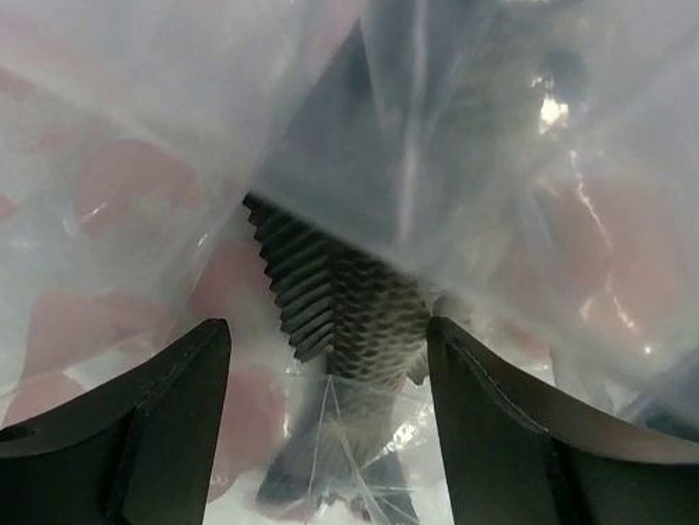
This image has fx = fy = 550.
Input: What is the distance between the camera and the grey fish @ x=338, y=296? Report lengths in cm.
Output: 15.0 centimeters
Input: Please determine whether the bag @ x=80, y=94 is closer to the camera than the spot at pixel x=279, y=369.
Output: yep
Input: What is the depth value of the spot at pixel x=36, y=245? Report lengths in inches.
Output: 5.0 inches
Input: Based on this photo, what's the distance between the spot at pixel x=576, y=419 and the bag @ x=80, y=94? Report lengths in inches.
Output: 4.7 inches
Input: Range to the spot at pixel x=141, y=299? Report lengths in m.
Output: 0.139 meters
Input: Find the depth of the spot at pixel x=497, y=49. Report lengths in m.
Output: 0.152 meters
